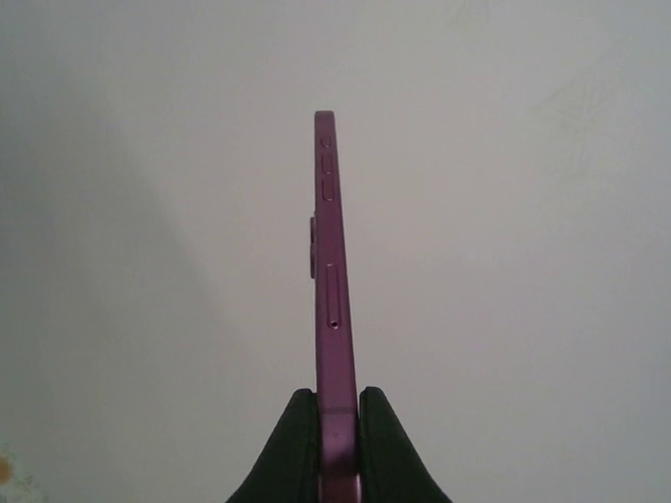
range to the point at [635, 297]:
506 millimetres
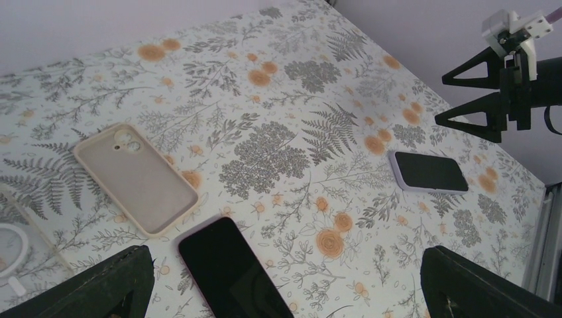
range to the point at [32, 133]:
337 millimetres
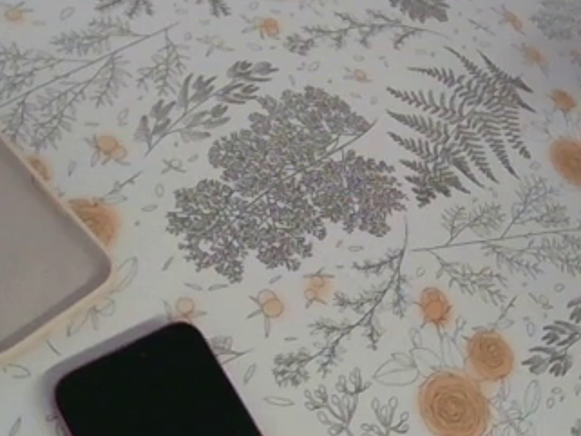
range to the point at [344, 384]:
383 millimetres
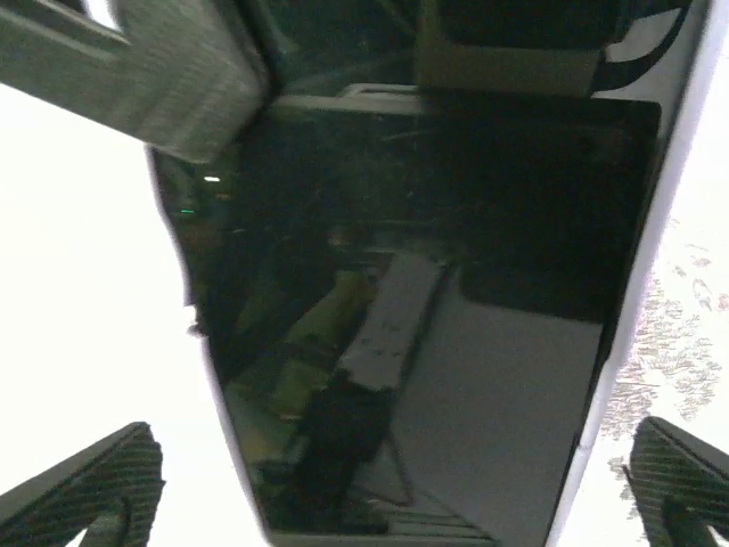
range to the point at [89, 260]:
263 millimetres
